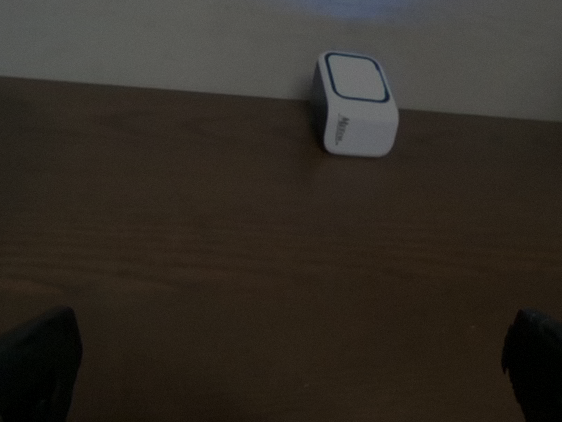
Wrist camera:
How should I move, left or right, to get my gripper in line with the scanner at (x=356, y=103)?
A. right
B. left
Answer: A
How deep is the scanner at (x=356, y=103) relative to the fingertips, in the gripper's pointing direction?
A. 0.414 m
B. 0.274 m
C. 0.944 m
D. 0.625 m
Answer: A
